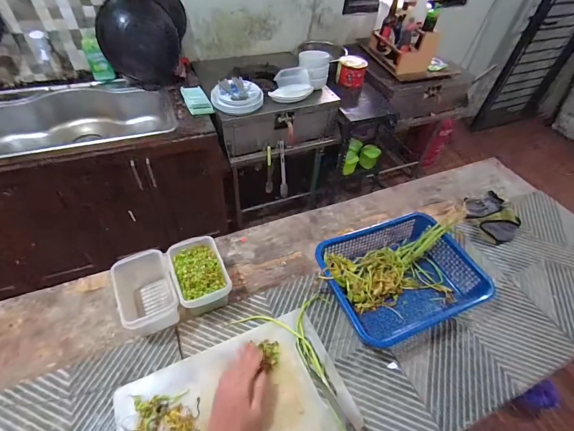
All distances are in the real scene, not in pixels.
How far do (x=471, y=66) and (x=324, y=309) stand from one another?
2.481 metres

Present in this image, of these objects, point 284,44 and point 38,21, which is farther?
point 284,44

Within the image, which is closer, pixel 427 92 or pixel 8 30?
pixel 8 30

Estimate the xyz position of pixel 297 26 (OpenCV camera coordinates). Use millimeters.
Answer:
(55, -1036, 1700)

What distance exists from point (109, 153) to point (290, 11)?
1.156 meters

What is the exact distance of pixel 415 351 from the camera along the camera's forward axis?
661 mm

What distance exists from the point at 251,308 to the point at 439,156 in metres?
2.058

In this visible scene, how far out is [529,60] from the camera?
6.891 feet

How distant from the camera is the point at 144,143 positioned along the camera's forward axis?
125.3 centimetres

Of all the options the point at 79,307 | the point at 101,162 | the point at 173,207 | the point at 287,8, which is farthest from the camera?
the point at 287,8

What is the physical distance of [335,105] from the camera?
1.461 metres

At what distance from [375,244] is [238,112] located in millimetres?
901

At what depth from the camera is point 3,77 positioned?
1417 millimetres

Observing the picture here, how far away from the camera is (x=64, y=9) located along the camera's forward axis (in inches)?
51.45

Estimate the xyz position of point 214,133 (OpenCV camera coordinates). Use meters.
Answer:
(-0.316, -0.355, 1.348)

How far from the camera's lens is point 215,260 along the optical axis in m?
0.686

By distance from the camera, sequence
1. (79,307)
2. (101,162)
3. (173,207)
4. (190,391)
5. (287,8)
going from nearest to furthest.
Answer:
1. (190,391)
2. (79,307)
3. (101,162)
4. (173,207)
5. (287,8)

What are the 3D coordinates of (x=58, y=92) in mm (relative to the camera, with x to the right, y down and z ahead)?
(-1066, -572, 1446)

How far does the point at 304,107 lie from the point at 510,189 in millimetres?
877

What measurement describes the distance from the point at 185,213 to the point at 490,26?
7.626ft

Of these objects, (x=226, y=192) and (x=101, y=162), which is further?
(x=226, y=192)

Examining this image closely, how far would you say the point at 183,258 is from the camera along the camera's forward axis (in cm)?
68.6

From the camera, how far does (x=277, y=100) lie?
1427 millimetres
